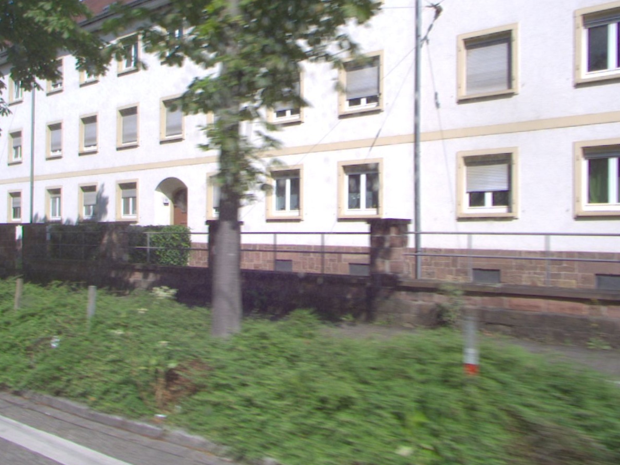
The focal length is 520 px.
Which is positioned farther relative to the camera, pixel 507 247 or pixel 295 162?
pixel 295 162

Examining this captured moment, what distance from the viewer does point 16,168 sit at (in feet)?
85.2

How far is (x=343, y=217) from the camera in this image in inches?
610

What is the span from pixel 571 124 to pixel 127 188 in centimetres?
1655

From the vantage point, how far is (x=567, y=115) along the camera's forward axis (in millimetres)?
12418

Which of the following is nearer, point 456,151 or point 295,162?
point 456,151

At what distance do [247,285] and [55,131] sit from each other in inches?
755

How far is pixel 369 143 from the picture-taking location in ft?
49.6

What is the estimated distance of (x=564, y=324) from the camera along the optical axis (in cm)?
688

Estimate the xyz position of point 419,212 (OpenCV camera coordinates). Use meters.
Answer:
(2.95, -0.52, 14.17)

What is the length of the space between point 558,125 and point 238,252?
10385mm

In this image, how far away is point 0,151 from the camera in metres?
26.9

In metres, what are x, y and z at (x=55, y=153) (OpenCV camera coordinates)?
(-12.34, -3.67, 24.30)

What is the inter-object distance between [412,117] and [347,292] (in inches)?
291

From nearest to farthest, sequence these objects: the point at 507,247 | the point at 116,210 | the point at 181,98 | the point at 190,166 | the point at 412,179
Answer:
the point at 181,98
the point at 507,247
the point at 412,179
the point at 190,166
the point at 116,210

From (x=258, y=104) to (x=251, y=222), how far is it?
41.1ft

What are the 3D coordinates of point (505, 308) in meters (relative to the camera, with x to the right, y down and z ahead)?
(2.70, 1.02, 7.31)

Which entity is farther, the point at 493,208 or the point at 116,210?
the point at 116,210

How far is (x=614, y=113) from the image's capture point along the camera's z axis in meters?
11.9

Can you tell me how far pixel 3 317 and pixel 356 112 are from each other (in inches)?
450

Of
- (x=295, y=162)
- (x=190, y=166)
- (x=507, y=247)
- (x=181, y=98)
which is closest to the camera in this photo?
(x=181, y=98)

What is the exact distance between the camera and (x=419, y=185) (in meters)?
14.2

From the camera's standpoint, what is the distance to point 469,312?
752 cm
